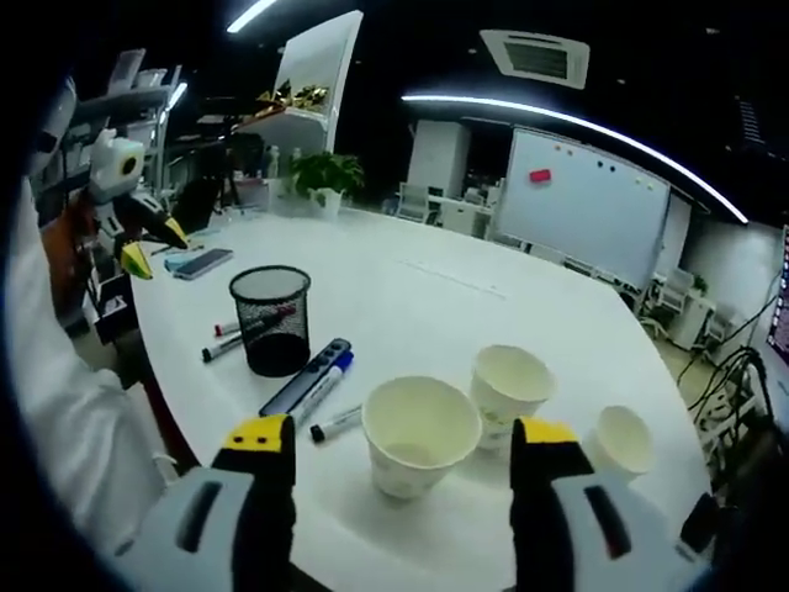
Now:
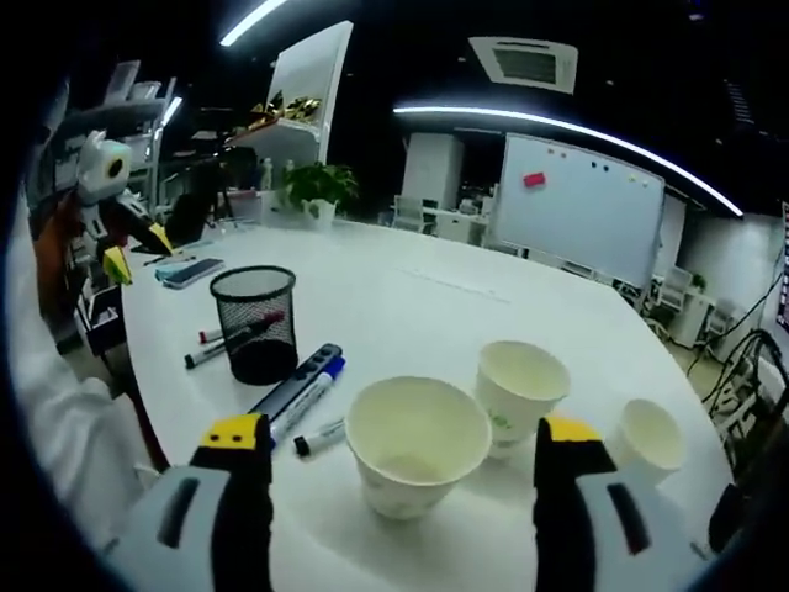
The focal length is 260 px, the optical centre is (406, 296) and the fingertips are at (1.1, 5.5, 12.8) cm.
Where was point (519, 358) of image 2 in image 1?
[511, 362]
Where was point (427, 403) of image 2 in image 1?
[429, 399]
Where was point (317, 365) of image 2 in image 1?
[328, 359]
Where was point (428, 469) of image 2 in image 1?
[428, 455]
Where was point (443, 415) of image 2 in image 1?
[442, 410]
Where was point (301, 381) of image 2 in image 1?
[314, 374]
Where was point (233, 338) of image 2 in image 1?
[248, 331]
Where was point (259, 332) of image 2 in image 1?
[272, 325]
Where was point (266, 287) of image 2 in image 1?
[284, 290]
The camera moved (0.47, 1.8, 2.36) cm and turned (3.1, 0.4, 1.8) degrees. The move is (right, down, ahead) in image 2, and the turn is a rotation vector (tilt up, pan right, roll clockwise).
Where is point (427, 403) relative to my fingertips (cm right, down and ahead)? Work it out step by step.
In image 1: (429, 399)
Lens distortion: small
Corrected for the turn = (429, 399) rotated by (-3.1, -0.4, -1.8) degrees = (431, 415)
Shift in y = 415 - 403 = 12 px
Pixels from centre = 415 - 296 = 119 px
Depth = (focal length * move down - pixels from centre * move ahead) / shift = (260 * 1.8 - 119 * 2.36) / 12 = (468 - 280.84) / 12 = 187.16 / 12 = 15.6 cm
Right of the camera ~ 1.3 cm
Down from the camera ~ 6.8 cm
From the fingertips = (right, down, depth) - fingertips = (1.3, 6.8, 15.6) - (1.1, 5.5, 12.8) = (0.2, 1.3, 2.8) cm
If I closed now, would that point be between the fingertips? no
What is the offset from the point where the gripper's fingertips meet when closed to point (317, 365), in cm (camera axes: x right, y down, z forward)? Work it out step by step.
In image 1: (328, 359)
Lens distortion: too large to triangulate
Depth ~ 25.2 cm
Right of the camera ~ -9.2 cm
Down from the camera ~ 7.2 cm
From the fingertips = (right, down, depth) - fingertips = (-9.2, 7.2, 25.2) - (1.1, 5.5, 12.8) = (-10.3, 1.7, 12.4) cm
If I closed now, would that point be between the fingertips? no
